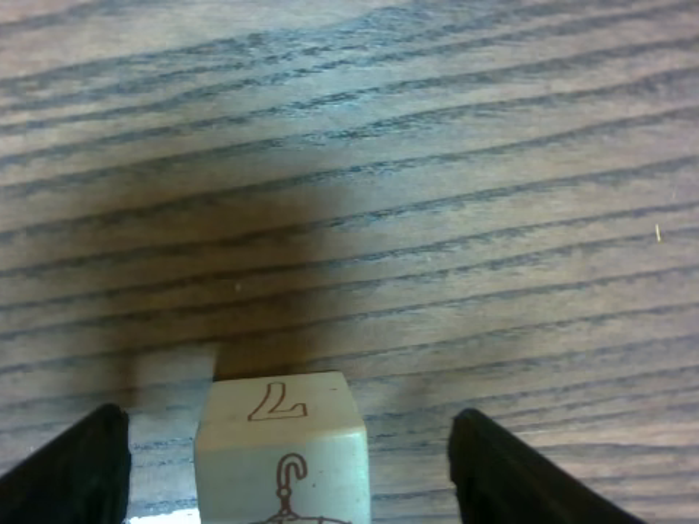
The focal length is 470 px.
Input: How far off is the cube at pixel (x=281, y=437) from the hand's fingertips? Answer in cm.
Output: around 1.5 cm
